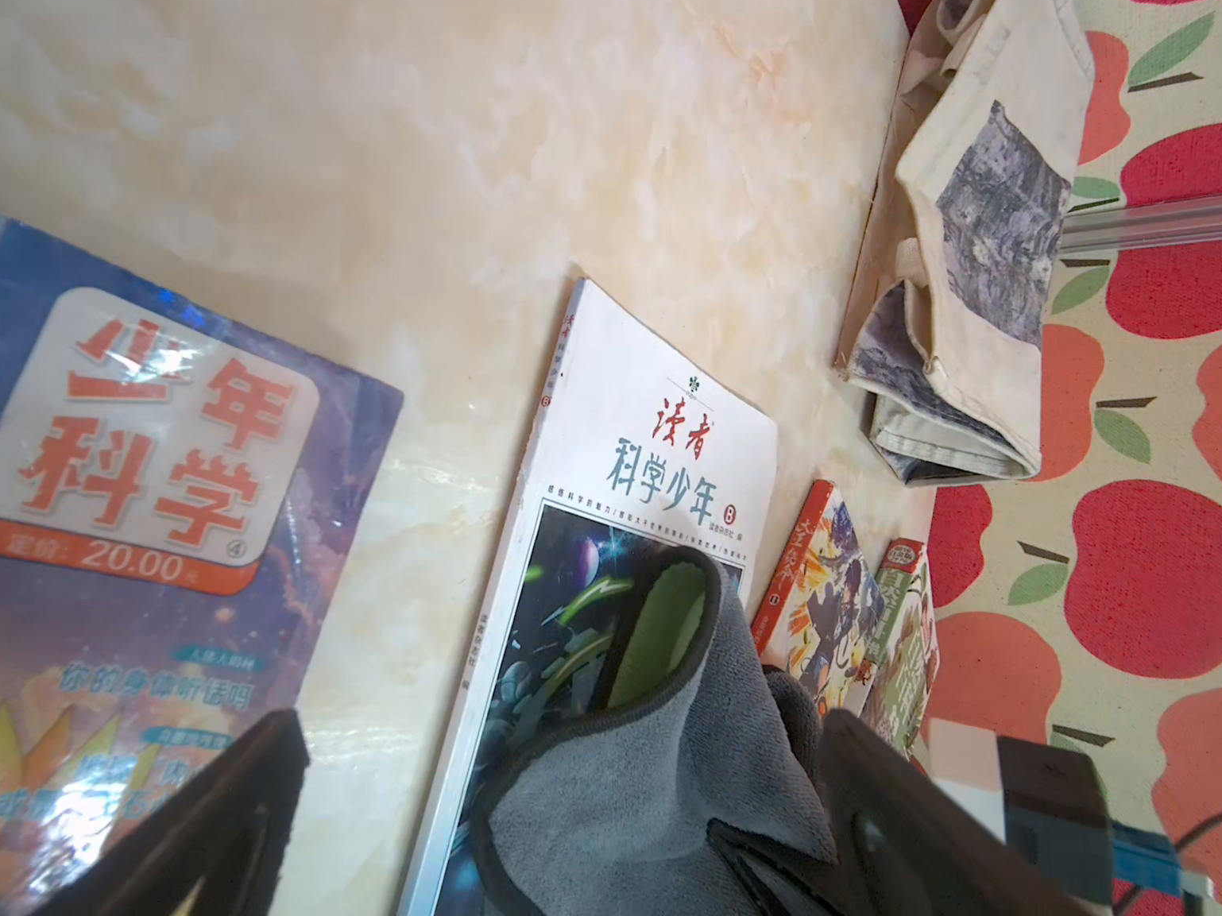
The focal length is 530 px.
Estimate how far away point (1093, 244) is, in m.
0.643
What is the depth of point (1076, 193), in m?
0.621
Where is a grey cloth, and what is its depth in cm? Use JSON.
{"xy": [589, 825], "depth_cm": 20.9}
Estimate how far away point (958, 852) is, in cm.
6.4
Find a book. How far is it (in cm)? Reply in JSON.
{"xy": [96, 470], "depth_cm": 11.2}
